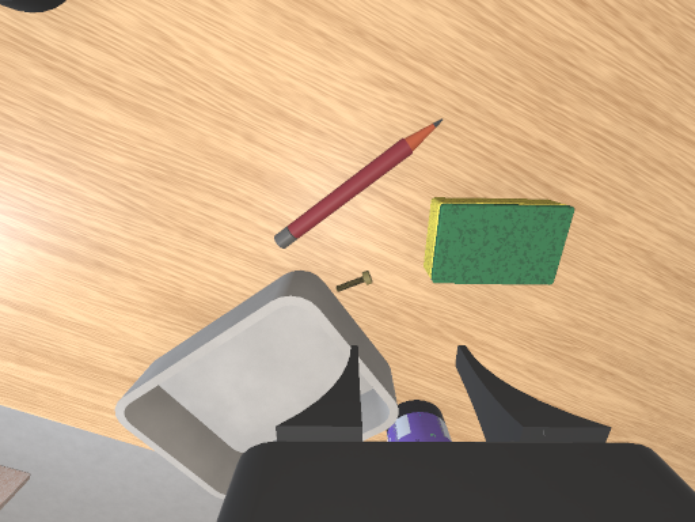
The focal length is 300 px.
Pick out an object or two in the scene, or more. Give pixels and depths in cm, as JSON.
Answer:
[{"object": "marker", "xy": [353, 186], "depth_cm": 21.5}, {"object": "bolt", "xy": [356, 282], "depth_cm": 24.8}, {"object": "sponge", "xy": [496, 241], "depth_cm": 21.2}, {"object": "tray", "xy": [253, 379], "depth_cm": 29.1}]

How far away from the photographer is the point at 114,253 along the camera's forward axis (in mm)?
247

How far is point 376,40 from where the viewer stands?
19.4cm

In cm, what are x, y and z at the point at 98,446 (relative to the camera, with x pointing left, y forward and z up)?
(133.6, 162.5, -99.4)

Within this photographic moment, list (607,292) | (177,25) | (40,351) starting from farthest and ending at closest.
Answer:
1. (40,351)
2. (607,292)
3. (177,25)

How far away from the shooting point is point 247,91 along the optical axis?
20.5cm

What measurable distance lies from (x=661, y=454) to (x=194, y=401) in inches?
19.81

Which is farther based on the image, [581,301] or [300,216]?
[581,301]

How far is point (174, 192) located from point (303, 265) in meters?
0.11

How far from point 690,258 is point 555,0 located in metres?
0.23

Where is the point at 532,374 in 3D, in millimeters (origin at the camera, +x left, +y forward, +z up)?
(-179, 293, -109)

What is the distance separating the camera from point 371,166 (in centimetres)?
21.2

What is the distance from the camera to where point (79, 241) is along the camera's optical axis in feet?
0.80

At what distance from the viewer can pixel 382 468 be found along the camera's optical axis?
7.2cm

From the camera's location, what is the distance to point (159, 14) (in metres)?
0.19

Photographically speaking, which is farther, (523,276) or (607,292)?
(607,292)

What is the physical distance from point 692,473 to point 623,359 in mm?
207

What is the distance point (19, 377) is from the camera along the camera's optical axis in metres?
0.29
